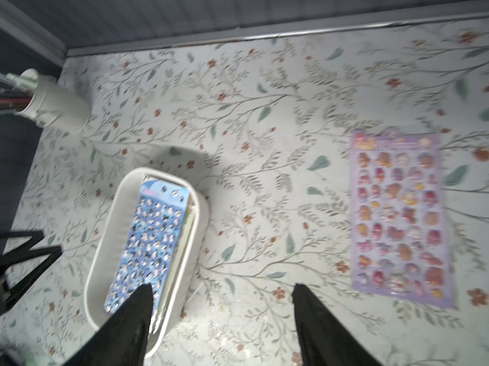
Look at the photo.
Distance from the claw tips to the box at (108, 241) is estimated at 31.9cm.
The estimated depth of the purple sheet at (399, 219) from the camera is 25.9cm.
Aligning the TCP with the purple sheet requires a shift to the right.
